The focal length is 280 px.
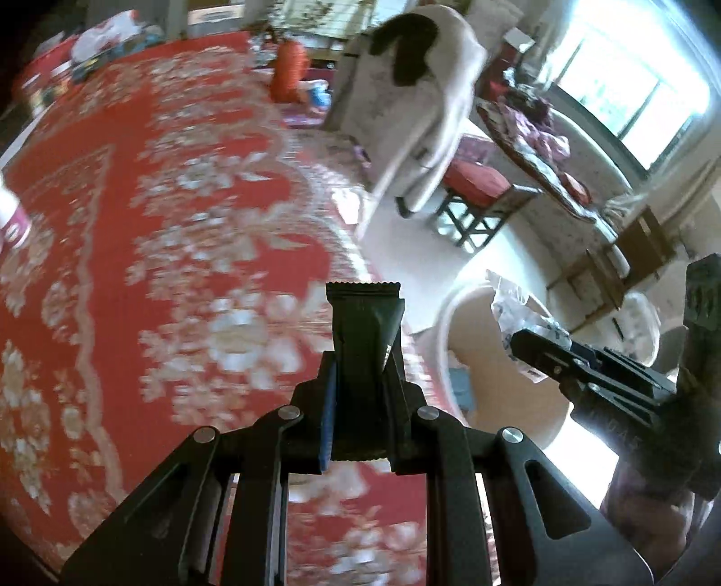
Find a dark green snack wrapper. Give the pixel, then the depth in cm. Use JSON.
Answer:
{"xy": [365, 325], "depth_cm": 11.5}

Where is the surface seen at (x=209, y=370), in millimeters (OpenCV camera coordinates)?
(-104, 54, 171)

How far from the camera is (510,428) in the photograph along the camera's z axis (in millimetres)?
66

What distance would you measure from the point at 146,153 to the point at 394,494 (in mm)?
463

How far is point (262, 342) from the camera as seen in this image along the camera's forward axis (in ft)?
0.633

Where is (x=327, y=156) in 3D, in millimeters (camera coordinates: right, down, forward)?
(-89, -421, 773)

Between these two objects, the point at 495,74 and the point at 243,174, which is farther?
the point at 495,74

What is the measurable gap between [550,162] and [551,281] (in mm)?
1066

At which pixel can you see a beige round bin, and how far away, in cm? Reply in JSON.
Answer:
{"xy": [518, 418], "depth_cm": 38.3}

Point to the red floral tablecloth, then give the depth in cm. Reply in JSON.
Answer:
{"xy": [158, 225], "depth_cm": 21.4}

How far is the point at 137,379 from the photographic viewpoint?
14.9cm

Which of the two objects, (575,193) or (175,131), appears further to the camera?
(575,193)

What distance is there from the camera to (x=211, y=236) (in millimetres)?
224

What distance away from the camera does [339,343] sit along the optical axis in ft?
0.367

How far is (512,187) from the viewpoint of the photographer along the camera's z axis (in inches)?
39.73

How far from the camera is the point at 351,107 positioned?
79.6cm

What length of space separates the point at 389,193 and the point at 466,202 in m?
0.669

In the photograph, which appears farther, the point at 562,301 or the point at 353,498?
the point at 562,301

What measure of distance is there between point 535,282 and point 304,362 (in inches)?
69.66

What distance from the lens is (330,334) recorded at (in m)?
0.211
